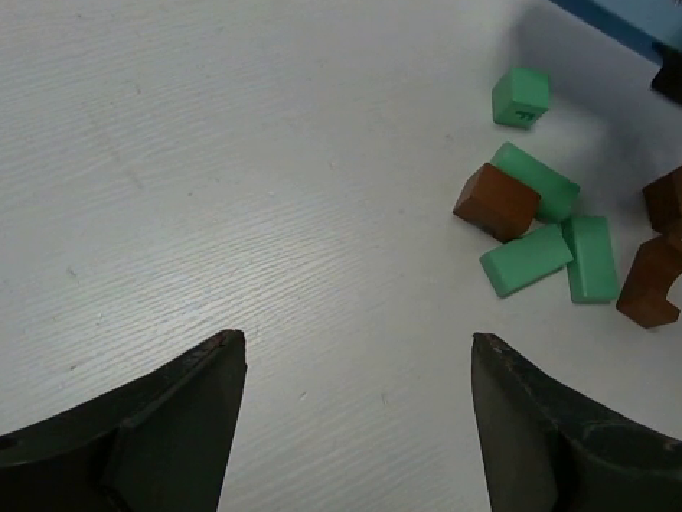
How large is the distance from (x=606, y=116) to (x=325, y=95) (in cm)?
22.7

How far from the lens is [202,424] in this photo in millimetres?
117

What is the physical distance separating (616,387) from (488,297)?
0.11m

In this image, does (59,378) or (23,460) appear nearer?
(23,460)

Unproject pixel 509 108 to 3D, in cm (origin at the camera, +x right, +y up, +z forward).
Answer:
(11.9, 10.3, 39.5)

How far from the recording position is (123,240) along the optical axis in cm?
33.0

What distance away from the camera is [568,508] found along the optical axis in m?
0.07

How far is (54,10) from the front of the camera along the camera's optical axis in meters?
0.36

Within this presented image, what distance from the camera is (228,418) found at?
0.14 meters

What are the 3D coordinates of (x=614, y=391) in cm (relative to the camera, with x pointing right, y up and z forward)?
(18.8, -9.3, 37.1)

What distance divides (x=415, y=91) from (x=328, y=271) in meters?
0.15

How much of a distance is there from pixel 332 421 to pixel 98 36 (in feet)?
0.90

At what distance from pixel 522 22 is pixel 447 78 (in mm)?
93

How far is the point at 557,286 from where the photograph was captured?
38.5cm

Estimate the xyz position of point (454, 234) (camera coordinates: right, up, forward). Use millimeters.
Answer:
(77, 14, 379)

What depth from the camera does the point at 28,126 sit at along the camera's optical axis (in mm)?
337

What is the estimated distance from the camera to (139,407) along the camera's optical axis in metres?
0.09

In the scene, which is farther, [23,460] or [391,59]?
[391,59]

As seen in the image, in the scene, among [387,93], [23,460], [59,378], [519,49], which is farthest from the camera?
[519,49]

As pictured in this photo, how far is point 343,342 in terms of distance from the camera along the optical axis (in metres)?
0.34

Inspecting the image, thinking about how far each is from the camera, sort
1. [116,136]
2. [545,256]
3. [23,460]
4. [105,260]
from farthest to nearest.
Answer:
1. [545,256]
2. [116,136]
3. [105,260]
4. [23,460]

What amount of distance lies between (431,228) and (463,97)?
4.26 inches

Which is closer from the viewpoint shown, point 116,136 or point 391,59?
point 116,136
